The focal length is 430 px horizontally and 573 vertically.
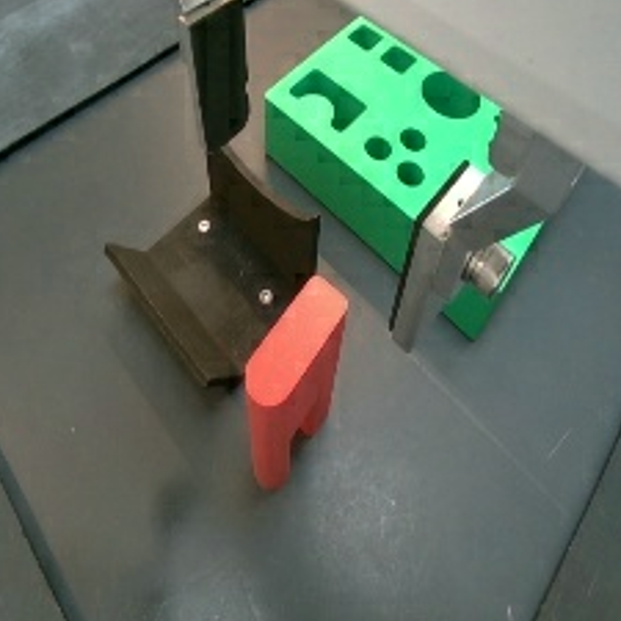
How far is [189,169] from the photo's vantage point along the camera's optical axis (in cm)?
39.6

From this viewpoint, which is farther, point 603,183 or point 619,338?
point 603,183

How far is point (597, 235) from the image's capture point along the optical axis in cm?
39.1

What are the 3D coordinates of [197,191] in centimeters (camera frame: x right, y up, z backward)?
(-10.3, 8.1, -38.4)

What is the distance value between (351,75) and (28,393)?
32.7 centimetres

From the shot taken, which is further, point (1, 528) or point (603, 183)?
point (603, 183)

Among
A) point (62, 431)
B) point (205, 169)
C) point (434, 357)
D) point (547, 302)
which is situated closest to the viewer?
point (62, 431)

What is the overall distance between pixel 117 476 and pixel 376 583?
0.172 meters

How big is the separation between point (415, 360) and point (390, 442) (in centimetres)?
5.4

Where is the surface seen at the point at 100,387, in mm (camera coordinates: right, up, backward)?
(-151, -42, -301)

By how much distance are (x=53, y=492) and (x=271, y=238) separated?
19.6 cm

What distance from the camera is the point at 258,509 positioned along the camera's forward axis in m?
0.275

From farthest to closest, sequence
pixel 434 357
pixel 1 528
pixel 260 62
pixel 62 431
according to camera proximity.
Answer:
pixel 260 62 → pixel 434 357 → pixel 62 431 → pixel 1 528

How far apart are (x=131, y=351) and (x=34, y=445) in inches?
3.04

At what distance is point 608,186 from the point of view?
16.47 inches

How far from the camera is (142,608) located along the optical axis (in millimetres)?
247

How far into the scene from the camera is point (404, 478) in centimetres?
29.0

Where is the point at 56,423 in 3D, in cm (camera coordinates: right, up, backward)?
(-17.6, -5.9, -28.8)

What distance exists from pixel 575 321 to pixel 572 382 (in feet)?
0.142

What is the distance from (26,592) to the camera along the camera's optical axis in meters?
0.231

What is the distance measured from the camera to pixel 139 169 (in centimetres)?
39.2

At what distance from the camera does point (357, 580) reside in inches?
10.32
